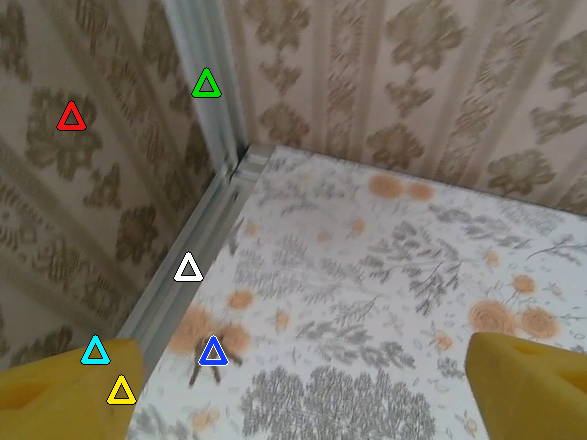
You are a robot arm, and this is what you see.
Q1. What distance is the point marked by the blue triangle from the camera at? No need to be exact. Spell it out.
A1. thirty-two centimetres

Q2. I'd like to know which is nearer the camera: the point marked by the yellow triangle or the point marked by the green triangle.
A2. the point marked by the yellow triangle

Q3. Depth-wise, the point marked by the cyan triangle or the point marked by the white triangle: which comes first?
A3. the point marked by the cyan triangle

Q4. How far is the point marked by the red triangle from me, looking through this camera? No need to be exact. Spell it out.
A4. twenty-seven centimetres

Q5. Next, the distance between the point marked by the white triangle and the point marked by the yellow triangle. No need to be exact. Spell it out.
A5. thirty centimetres

